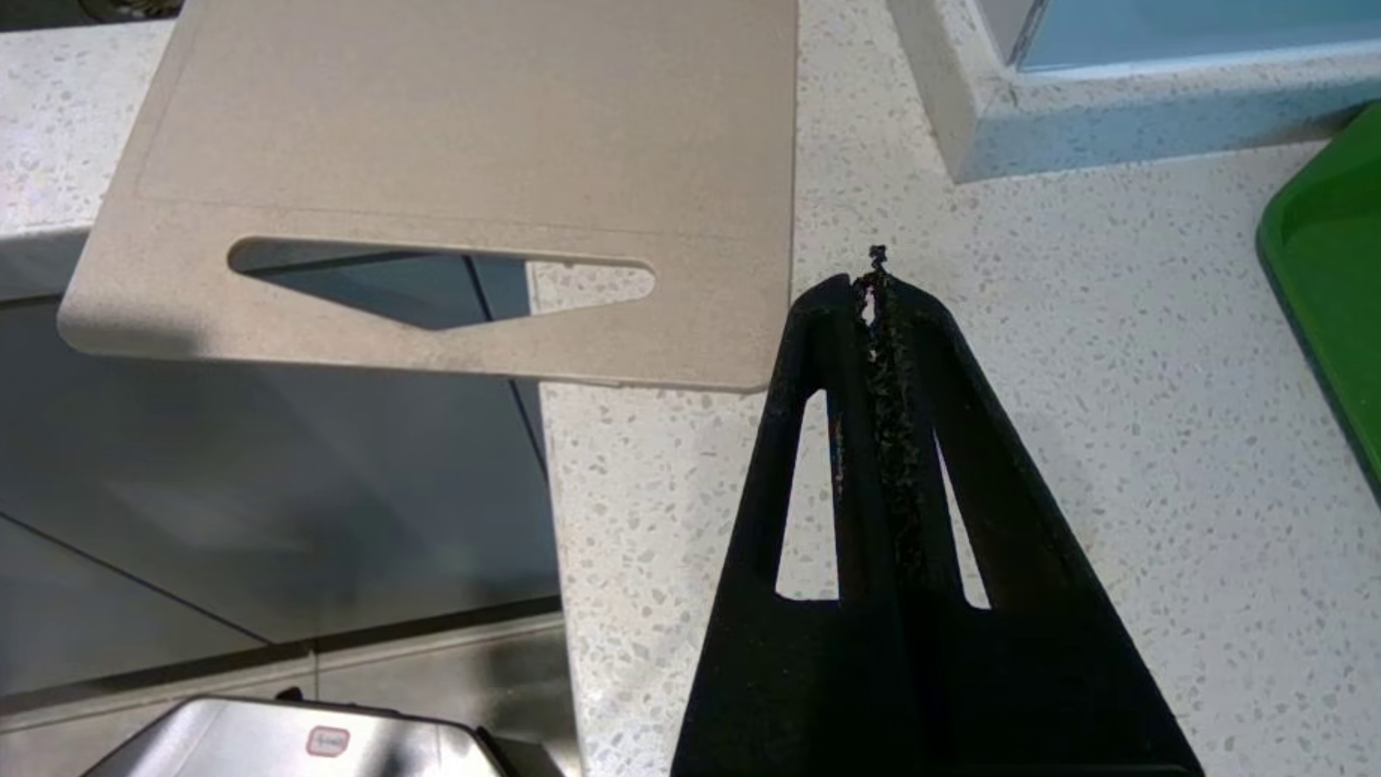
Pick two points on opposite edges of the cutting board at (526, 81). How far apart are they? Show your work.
True size ≈ 25.6 cm
Opposite edges: (162, 61), (793, 97)
Size in pixels = sqrt((793 - 162)^2 + (97 - 61)^2) = 632 px
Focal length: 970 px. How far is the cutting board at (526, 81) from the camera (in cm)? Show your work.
Depth = focal length * true size / size in pixels = 970 * 25.6 / 632 = 39.3 cm
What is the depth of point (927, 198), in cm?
40.6
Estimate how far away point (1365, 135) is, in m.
0.42
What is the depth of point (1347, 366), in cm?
39.2
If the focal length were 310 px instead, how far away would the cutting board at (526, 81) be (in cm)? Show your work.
Depth = focal length * true size / size in pixels = 310 * 25.6 / 632 = 12.6 cm
